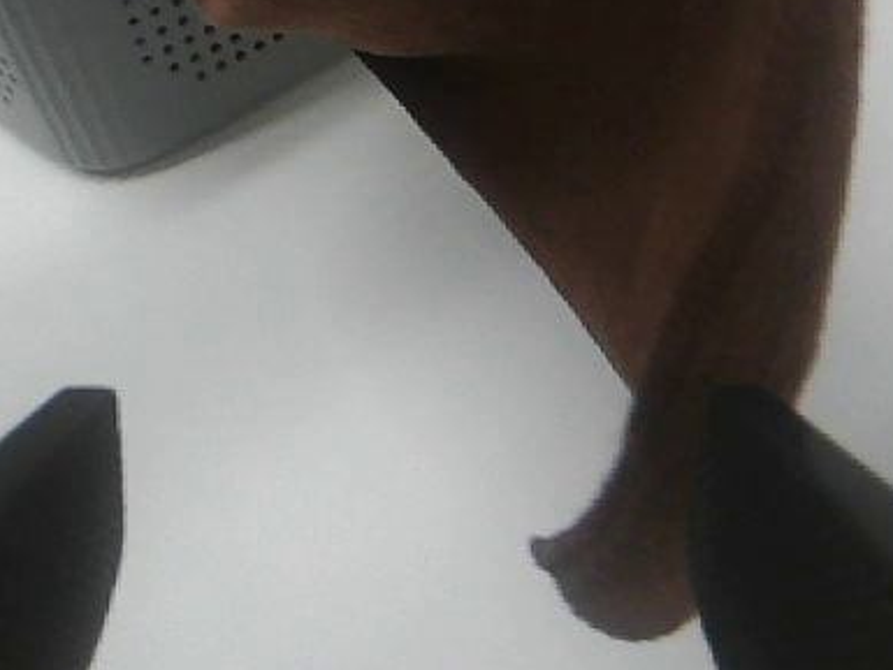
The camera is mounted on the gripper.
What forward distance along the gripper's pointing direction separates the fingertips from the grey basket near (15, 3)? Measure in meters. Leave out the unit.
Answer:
0.312
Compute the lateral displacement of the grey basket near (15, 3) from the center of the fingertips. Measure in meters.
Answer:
left by 0.133
